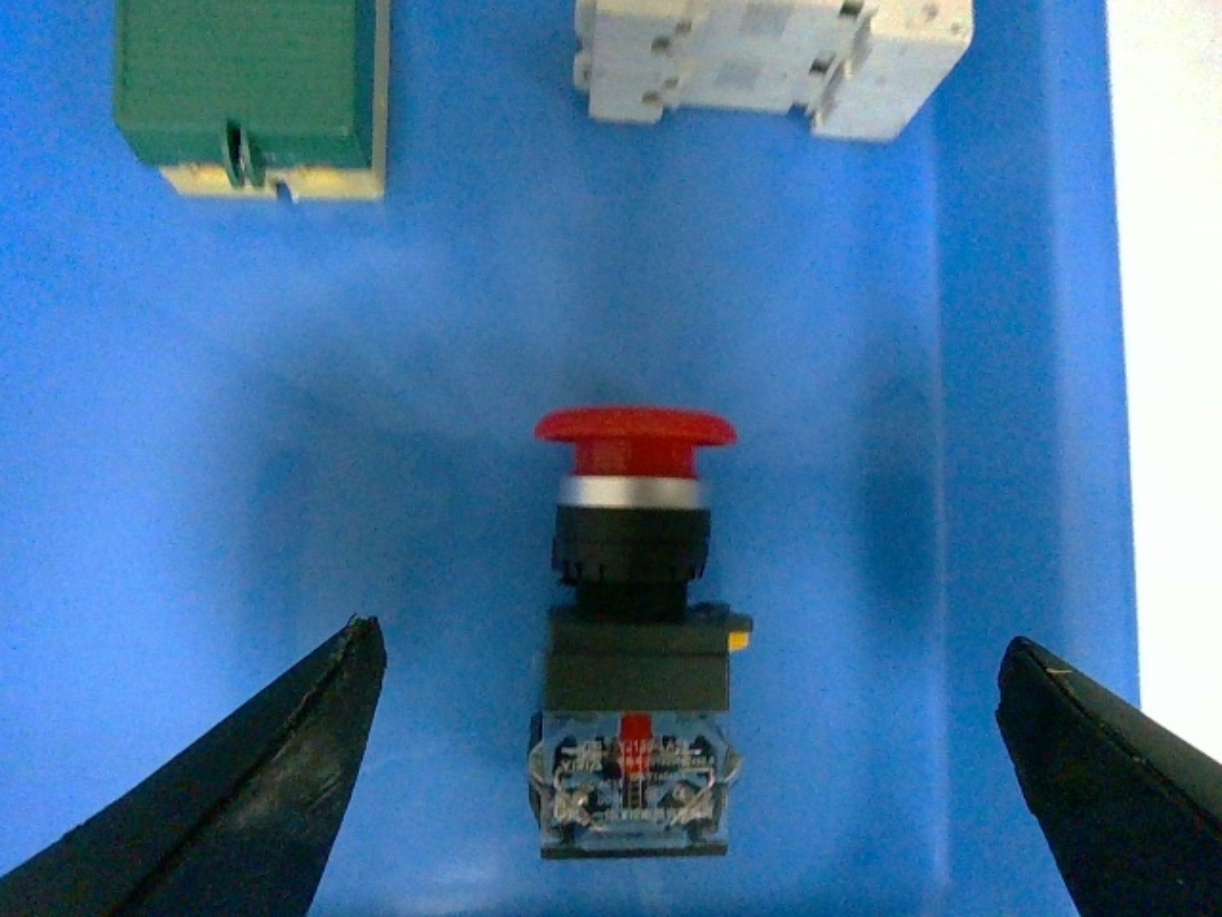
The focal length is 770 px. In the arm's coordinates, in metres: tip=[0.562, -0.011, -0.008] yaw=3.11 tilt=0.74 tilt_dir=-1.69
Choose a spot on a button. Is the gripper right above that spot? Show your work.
Button: pixel (632, 640)
Spot straight below the gripper: (647, 630)
Error right in the picture ≈ -0.003 m
Error up in the picture ≈ -0.002 m
Picture right, in the arm's axes = (cos(yaw), sin(yaw)) = (cos(3.11), sin(3.11)) = (-1.000, 0.032)
Picture up, in the arm's axes = (-sin(yaw), cos(yaw)) = (-0.032, -1.000)
Move = error right × picture right + error up × picture up = -0.003 × (-1.000, 0.032) + (-0.002) × (-0.032, -1.000) = (0.003, 0.002) m
Goal = tip + move = (0.562, -0.011) + (0.003, 0.002) = (0.565, -0.009) m
Distance to move = √(0.003² + 0.002²) = 0.004 m
Lined up (within 0.02 m)? 0.004 < 0.02, so yes
